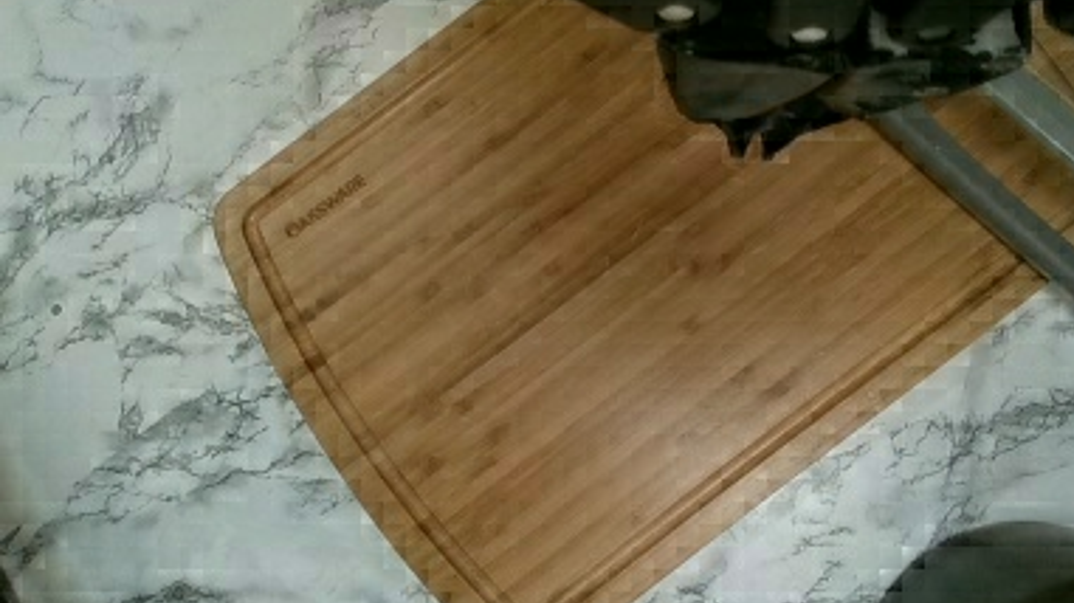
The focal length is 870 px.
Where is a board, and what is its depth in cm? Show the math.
Location: (607, 353)
Edges: (431, 40), (775, 490)
Size in pixels = √((775 - 431)² + (490 - 40)²) = 566 px
True size ≈ 29.9 cm
Distance = focal length × true size / size in pixels = 870 × 29.9 / 566 = 46.0 cm
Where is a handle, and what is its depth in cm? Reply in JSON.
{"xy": [1044, 243], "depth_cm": 40.4}
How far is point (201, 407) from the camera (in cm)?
46.2
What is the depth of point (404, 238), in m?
0.456
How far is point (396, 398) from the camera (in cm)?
44.1
